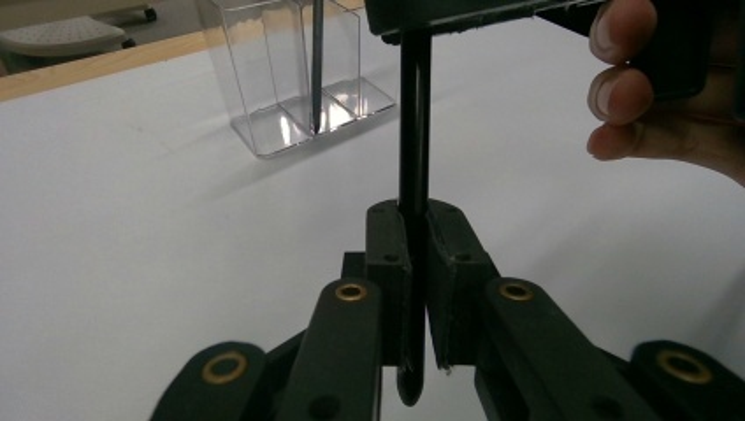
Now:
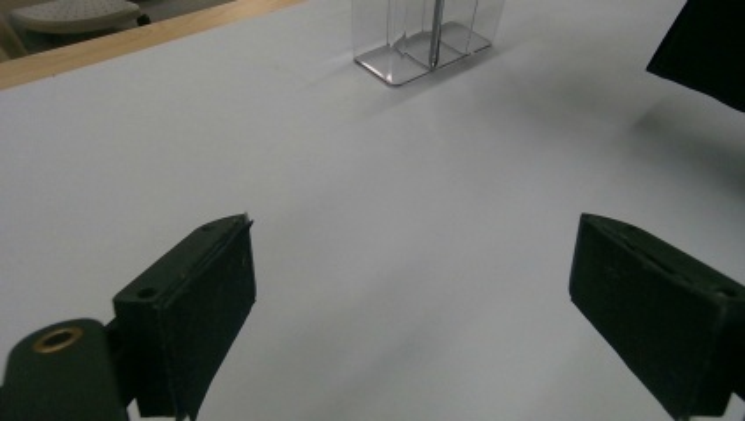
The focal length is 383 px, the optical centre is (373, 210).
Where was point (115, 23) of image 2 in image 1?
[99, 47]
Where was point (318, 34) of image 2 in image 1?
[207, 88]
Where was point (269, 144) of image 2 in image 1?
[89, 230]
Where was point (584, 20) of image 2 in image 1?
[509, 76]
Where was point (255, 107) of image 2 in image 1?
[95, 180]
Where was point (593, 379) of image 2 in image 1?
out of view
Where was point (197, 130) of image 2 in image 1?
[13, 208]
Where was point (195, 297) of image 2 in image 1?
on the gripper
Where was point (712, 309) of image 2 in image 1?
on the gripper
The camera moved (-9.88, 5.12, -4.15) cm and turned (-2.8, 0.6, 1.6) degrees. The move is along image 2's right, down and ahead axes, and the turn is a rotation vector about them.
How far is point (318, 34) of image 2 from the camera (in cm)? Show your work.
In image 1: (207, 88)
Lens distortion: small
Without the rotation = (207, 88) rotated by (2.8, -0.6, -1.6) degrees = (196, 71)
Shift in x = 196 - 318 = -122 px
Pixels from centre = 196 - 373 = -177 px
Depth = (focal length · move right - pixels from centre · move ahead) / shift = (383 · (-9.88) - (-177) · (-4.15)) / (-122) = (-3784.04 - 734.55) / (-122) = -4518.59 / (-122) = 37.0 cm
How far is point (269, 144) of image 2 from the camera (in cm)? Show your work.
In image 1: (89, 230)
Lens distortion: small
Without the rotation = (89, 230) rotated by (2.8, -0.6, -1.6) degrees = (84, 219)
Shift in x = 84 - 269 = -185 px
Pixels from centre = 84 - 373 = -289 px
Depth = (focal length · move right - pixels from centre · move ahead) / shift = (383 · (-9.88) - (-289) · (-4.15)) / (-185) = (-3784.04 - 1199.35) / (-185) = -4983.39 / (-185) = 26.9 cm
